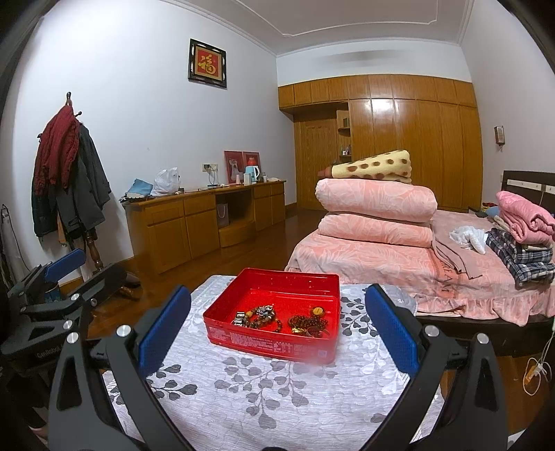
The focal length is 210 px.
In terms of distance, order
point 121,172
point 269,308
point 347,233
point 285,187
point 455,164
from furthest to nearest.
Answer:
point 285,187, point 455,164, point 121,172, point 347,233, point 269,308

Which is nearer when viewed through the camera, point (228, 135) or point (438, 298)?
point (438, 298)

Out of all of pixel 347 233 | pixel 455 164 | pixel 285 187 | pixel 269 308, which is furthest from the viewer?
pixel 285 187

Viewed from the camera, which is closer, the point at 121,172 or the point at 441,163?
the point at 121,172

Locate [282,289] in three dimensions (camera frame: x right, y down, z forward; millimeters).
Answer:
(11, 162, 547)

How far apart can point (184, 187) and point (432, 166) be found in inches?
135.20

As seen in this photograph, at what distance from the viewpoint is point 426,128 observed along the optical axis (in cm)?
241.6

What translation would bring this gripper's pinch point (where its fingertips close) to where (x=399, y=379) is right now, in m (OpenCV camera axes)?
(0.199, 0.215, 0.113)

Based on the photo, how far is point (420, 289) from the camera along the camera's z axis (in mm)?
721

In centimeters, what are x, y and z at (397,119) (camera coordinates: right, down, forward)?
(183.6, -167.7, 261.7)

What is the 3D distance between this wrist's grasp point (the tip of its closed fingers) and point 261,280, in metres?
0.44

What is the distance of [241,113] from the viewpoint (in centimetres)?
276.2

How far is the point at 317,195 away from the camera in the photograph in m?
1.14

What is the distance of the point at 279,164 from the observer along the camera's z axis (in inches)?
147.65

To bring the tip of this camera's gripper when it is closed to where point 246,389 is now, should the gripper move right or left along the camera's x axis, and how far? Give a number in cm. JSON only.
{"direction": "left", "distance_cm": 5.3}

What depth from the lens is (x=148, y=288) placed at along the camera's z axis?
56.47 inches

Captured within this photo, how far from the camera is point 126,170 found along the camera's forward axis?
1.54 metres

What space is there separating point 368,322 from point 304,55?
4324 mm

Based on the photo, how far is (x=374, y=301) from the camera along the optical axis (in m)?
0.10

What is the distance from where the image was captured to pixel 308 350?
0.31m

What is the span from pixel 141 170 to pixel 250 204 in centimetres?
130.9

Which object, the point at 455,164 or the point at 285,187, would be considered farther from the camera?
the point at 285,187

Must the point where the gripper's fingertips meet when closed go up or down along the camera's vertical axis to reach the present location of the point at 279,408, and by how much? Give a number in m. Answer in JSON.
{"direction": "down", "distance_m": 0.228}

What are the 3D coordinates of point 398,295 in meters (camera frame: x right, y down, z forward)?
(0.317, 0.181, 0.483)

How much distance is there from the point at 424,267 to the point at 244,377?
0.81 meters

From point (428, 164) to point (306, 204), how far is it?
247.2 cm

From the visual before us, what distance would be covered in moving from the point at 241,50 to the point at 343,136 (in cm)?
230.5
